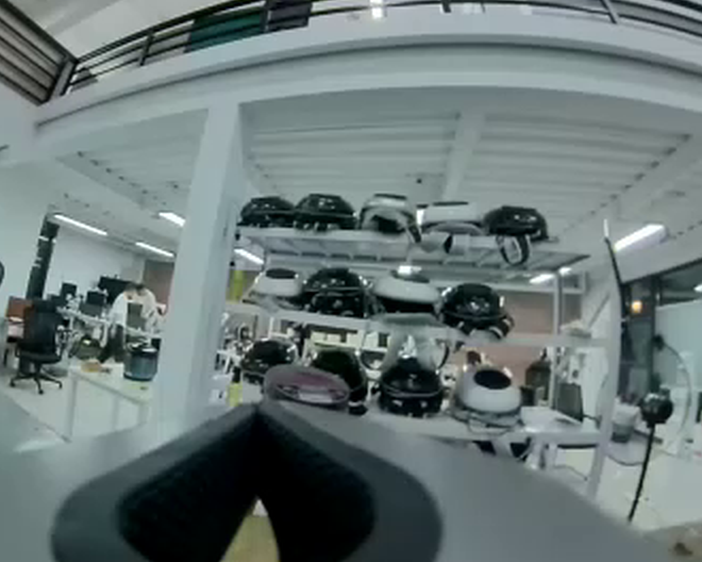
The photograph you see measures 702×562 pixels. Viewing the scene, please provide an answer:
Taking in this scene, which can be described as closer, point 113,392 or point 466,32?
point 466,32

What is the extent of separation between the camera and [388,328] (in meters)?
1.488

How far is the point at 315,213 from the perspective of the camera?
1567 millimetres

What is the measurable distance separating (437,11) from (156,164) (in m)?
3.039

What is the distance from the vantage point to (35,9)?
7.383 ft

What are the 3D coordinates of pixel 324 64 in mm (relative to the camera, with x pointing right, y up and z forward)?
(-97, 1254, 1641)

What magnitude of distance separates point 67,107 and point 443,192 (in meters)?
3.674

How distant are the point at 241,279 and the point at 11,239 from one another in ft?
12.991

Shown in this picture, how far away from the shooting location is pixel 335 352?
174.4 centimetres

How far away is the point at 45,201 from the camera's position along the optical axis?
10.315 ft

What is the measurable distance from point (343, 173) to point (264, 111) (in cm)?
141.4

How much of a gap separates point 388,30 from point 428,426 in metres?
2.012

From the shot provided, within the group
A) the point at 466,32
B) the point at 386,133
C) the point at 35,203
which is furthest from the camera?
the point at 35,203

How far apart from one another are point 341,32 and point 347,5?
79.8 centimetres

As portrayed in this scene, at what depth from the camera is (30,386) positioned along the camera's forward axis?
101.00 inches

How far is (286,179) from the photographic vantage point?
3.310m

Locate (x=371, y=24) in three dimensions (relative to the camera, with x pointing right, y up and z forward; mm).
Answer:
(197, 1432, 1531)

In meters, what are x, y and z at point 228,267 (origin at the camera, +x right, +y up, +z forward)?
(-0.673, 0.069, 1.695)

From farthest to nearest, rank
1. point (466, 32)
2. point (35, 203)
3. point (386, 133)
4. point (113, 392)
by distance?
point (35, 203) > point (386, 133) > point (113, 392) > point (466, 32)

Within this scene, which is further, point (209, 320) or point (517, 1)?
point (517, 1)

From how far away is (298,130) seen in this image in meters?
2.433

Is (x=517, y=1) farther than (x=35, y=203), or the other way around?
(x=35, y=203)

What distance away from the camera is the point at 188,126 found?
1.878 meters
